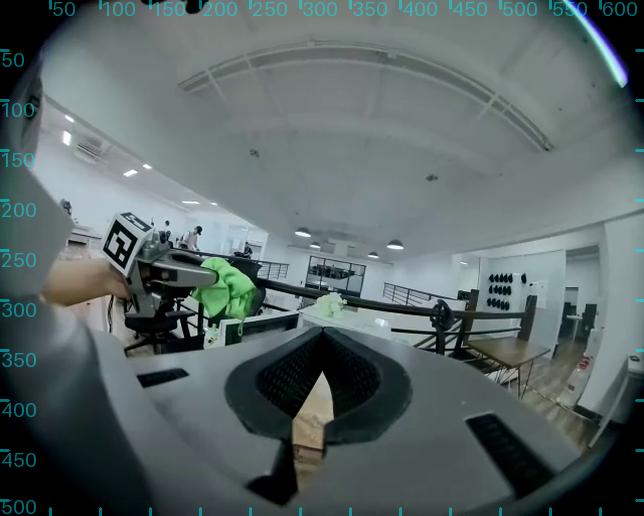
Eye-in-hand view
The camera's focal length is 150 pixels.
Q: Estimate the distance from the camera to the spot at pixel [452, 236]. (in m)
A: 3.45
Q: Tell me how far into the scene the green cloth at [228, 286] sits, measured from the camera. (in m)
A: 0.24
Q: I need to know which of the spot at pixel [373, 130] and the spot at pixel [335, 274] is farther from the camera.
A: spot at pixel [335, 274]
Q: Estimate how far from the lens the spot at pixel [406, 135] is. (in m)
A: 2.09
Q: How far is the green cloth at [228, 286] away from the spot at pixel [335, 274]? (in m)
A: 9.21
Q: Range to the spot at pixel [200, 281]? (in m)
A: 0.21
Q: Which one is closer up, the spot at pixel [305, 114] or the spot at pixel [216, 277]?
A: spot at pixel [216, 277]
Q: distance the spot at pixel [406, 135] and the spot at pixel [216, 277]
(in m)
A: 3.29
